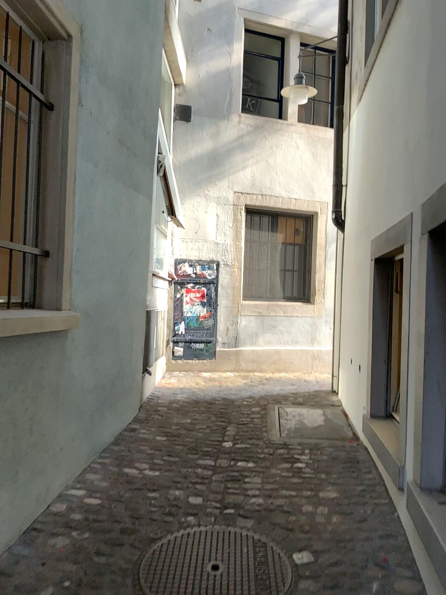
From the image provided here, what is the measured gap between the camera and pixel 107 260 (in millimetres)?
3451

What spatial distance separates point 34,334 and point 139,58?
2.82 m

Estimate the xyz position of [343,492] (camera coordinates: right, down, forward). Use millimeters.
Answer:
(713, 1171, 2953)

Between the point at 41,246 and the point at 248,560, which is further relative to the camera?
the point at 41,246

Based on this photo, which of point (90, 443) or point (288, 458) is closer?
point (90, 443)

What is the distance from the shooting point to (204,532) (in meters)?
2.52

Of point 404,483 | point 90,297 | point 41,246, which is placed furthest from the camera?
point 90,297

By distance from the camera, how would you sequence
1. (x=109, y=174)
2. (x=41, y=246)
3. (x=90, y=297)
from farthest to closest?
(x=109, y=174)
(x=90, y=297)
(x=41, y=246)

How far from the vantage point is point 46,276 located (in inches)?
106

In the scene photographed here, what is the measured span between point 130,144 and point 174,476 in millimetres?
2461

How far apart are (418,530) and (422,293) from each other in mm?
1002

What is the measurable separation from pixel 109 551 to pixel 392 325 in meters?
2.18

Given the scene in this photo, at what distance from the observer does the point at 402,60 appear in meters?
2.90

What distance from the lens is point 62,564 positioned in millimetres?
2193

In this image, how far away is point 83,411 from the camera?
315 cm

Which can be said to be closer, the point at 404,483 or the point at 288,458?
the point at 404,483

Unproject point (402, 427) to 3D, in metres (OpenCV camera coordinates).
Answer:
(0.86, 0.64, 2.40)

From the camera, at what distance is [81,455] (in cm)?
315

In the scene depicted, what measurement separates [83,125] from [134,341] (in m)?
1.94

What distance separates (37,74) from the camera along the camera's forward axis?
271 cm

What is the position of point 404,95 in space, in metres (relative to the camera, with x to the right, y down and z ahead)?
(1.01, -1.12, 2.77)

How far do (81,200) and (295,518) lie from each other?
2168 millimetres

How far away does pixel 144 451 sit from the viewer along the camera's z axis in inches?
140
